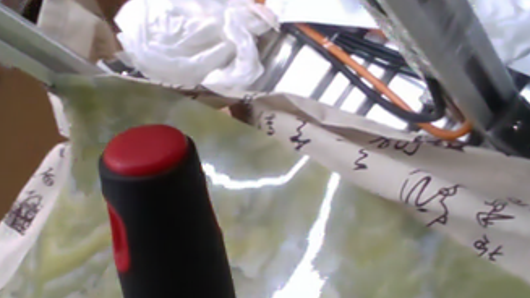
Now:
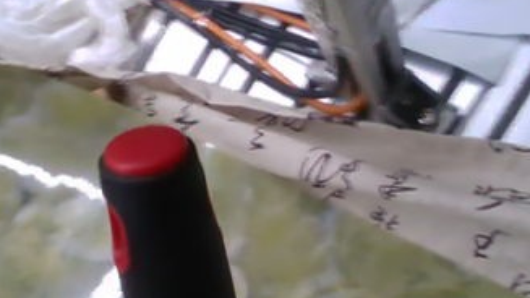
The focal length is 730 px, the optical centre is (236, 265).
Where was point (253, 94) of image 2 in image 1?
[370, 117]
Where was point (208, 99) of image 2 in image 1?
[322, 120]
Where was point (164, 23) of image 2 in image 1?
[295, 48]
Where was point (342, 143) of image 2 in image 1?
[451, 168]
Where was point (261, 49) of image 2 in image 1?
[382, 73]
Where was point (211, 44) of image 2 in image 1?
[334, 68]
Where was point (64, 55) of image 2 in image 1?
[200, 77]
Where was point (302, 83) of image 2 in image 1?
[418, 107]
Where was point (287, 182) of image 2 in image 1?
[390, 203]
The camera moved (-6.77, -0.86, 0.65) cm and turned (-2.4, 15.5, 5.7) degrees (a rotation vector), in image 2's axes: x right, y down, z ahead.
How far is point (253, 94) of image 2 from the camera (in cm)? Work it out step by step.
Same point in image 1: (370, 117)
Lens distortion: small
Corrected for the turn = (370, 117) rotated by (2.4, -15.5, -5.7) degrees = (155, 84)
Parallax in x = 155 - 253 = -98 px
Pixels from centre = 155 - 236 = -81 px
Depth = (focal length * move right - pixels from centre * move ahead) / parallax = (730 * (-6.77) - (-81) * 0.65) / (-98) = (-4942.1 - (-52.65)) / (-98) = -4889.45 / (-98) = 49.9 cm
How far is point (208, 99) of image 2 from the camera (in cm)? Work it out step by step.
Same point in image 1: (322, 120)
Lens distortion: small
Corrected for the turn = (322, 120) rotated by (2.4, -15.5, -5.7) degrees = (107, 89)
Parallax in x = 107 - 208 = -101 px
Pixels from centre = 107 - 236 = -129 px
Depth = (focal length * move right - pixels from centre * move ahead) / parallax = (730 * (-6.77) - (-129) * 0.65) / (-101) = (-4942.1 - (-83.85)) / (-101) = -4858.25 / (-101) = 48.1 cm
